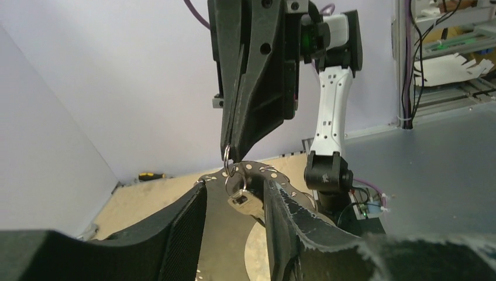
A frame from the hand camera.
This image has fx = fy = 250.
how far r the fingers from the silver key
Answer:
About 0.019 m.
